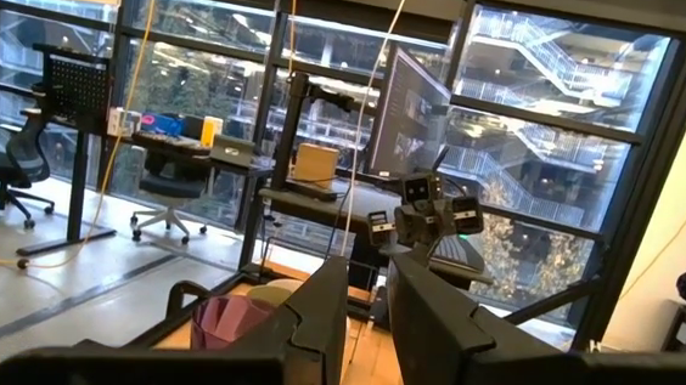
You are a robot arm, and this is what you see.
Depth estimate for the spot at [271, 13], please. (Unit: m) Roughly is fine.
It's roughly 3.4 metres from the lens.

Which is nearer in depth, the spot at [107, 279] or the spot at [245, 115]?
the spot at [107, 279]

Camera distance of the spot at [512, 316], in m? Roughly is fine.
Looks like 0.8 metres.

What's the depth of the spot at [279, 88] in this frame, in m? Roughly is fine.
Roughly 3.4 metres from the viewpoint.

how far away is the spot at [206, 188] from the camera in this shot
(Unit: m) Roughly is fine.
Depth: 3.4 metres.

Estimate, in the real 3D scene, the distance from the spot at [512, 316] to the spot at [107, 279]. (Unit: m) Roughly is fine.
I get 2.4 metres.

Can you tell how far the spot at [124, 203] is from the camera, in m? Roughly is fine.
It's roughly 3.5 metres from the lens.

